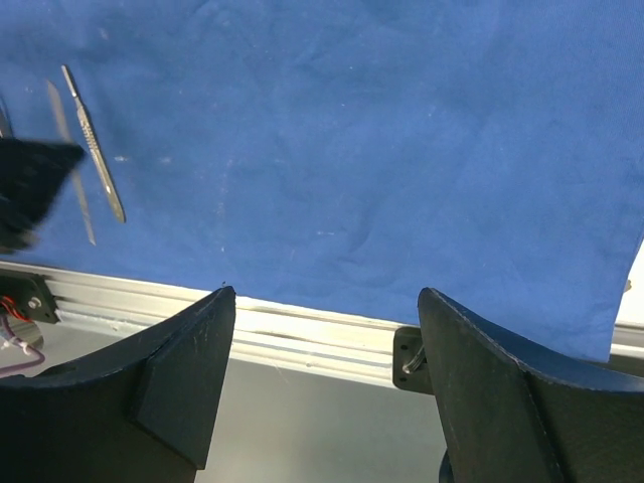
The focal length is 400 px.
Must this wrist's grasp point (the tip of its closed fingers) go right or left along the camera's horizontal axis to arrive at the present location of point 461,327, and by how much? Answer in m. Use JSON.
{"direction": "right", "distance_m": 0.035}

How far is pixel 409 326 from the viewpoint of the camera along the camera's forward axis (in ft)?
1.112

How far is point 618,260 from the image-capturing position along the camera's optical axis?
0.828 feet

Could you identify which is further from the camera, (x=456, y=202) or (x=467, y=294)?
(x=467, y=294)

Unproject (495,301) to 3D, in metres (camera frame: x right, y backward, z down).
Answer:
(0.124, -0.296, 0.040)

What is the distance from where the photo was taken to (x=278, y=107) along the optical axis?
0.267 meters

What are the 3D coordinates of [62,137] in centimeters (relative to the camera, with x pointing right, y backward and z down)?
(-23.0, -33.6, -9.5)

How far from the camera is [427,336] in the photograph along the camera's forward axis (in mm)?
136

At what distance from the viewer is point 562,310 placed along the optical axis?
11.03 inches

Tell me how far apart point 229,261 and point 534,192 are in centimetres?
24.9

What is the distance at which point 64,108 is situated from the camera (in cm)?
31.9

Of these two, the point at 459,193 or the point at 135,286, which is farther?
the point at 135,286

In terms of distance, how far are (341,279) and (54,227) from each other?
307mm

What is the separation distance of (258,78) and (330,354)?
253 millimetres

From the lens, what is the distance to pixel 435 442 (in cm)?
40.4

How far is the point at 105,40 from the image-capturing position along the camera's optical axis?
0.274m

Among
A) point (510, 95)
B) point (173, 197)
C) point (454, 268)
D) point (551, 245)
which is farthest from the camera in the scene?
point (173, 197)

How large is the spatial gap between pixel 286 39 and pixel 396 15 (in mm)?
68

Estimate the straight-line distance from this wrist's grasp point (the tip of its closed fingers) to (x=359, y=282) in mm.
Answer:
179

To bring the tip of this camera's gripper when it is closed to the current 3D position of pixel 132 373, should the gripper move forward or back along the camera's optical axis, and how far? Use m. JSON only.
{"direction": "back", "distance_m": 0.077}

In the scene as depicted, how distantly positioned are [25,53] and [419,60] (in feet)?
0.972

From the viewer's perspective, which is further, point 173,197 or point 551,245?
point 173,197

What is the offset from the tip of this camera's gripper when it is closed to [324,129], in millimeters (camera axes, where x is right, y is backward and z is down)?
(-2, -118, -98)

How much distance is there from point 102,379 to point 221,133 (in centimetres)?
25.4

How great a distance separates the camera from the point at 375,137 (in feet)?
0.854

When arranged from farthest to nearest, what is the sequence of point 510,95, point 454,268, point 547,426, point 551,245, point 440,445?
point 440,445
point 454,268
point 551,245
point 510,95
point 547,426

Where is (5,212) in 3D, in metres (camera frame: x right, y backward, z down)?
(-0.191, -0.230, -0.021)
